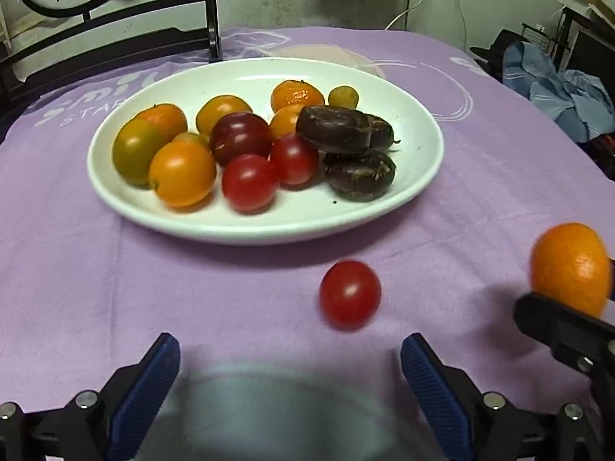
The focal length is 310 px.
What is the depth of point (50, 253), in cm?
15.9
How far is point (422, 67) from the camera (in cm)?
33.7
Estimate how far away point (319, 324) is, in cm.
14.0
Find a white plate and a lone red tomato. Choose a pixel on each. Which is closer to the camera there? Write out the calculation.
White plate: pixel (412, 182), depth: about 15.9 cm
Lone red tomato: pixel (349, 294), depth: about 12.8 cm
Comparison: 12.8 < 15.9
Closer: lone red tomato
